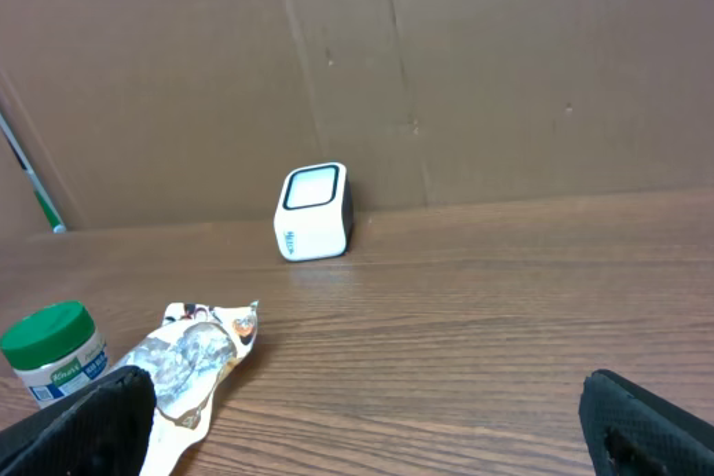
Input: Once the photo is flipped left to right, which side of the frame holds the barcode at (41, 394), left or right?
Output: right
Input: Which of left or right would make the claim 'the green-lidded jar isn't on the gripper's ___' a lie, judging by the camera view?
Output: left
